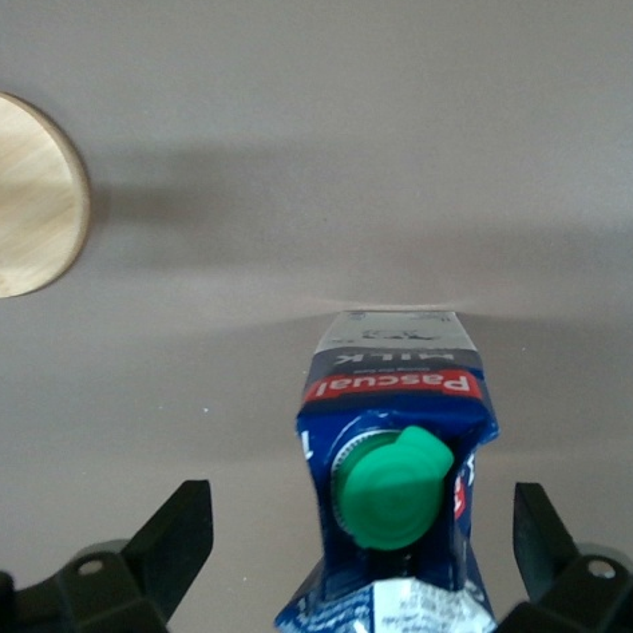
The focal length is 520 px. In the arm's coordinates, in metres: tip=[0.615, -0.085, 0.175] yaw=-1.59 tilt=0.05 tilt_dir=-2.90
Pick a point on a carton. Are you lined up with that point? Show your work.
Carton: at (394, 459)
Spot straight below the gripper: (362, 513)
Error right in the image ~ 0.011 m
Error up in the image ~ 0.025 m
Image right, in the arm's axes = (cos(yaw), sin(yaw)) = (cos(-1.59), sin(-1.59)) = (-0.019, -1.000)
Image up, in the arm's axes = (-sin(yaw), cos(yaw)) = (1.000, -0.019)
Move = error right * image right + error up * image up = 0.011 * (-0.019, -1.000) + 0.025 * (1.000, -0.019) = (0.025, -0.011) m
New position = tip + move = (0.615, -0.085) + (0.025, -0.011) = (0.640, -0.096) m
Length of the move = sqrt(0.025**2 + (-0.011)**2) = 0.027 m
Lined up (within 0.02 m)? 0.027 >= 0.02, so no
